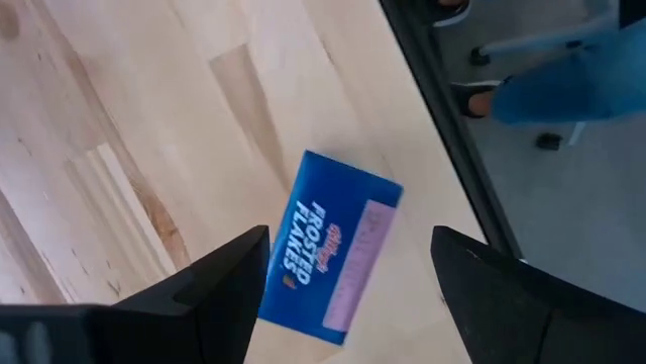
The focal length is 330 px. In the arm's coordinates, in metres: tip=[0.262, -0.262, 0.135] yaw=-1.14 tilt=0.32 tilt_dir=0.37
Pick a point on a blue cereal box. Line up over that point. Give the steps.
Blue cereal box: pixel (339, 212)
Going straight down, the gripper lands at: (349, 231)
Gap right in the image ≈ -0.003 m
Gap up in the image ≈ 0.007 m
Image right, in the arm's axes = (cos(yaw), sin(yaw)) = (cos(-1.14), sin(-1.14)) = (0.418, -0.909)
Image up, in the arm's axes = (-sin(yaw), cos(yaw)) = (0.909, 0.418)
Move = gap right · image right + gap up · image up = -0.003 · (0.418, -0.909) + 0.007 · (0.909, 0.418) = (0.005, 0.006) m
New position = tip + move = (0.262, -0.262) + (0.005, 0.006) = (0.267, -0.256) m
Length of the move = √(0.005² + 0.006²) = 0.008 m
Lined up already (within 0.02 m)? 0.008 < 0.02, so yes
